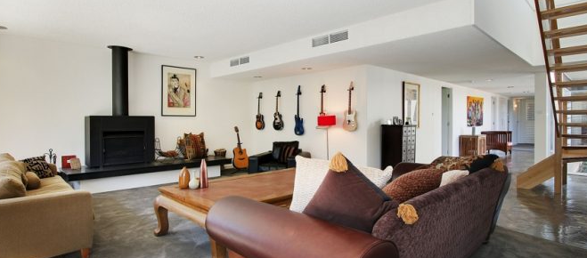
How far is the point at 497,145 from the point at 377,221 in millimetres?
10059

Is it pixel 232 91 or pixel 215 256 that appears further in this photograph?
pixel 232 91

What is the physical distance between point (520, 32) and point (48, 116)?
750 cm

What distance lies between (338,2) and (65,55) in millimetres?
4566

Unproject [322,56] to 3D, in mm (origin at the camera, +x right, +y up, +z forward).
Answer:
(439, 1075, 4741)

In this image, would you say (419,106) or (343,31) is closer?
(343,31)

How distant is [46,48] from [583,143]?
1021cm

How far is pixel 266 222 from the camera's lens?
1433 mm

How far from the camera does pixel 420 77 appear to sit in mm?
6950

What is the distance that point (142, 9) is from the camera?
3.66m

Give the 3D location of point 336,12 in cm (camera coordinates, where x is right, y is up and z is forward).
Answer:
(50, 135, 371)

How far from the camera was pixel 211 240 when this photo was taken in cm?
231

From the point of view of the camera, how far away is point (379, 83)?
568 centimetres

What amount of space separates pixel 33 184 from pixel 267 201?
2.52m

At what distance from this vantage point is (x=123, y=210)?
4.01 m

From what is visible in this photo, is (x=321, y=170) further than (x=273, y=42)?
No

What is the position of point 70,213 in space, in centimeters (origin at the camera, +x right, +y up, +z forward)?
(-169, -65, 253)

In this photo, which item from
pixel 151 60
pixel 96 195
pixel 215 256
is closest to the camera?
pixel 215 256

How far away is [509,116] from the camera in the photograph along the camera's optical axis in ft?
42.8

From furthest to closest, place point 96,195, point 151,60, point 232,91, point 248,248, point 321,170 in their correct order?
point 232,91 > point 151,60 > point 96,195 > point 321,170 > point 248,248

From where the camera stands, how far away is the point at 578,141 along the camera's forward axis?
6.75 m

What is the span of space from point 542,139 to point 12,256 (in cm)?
793

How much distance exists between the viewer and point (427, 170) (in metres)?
1.89
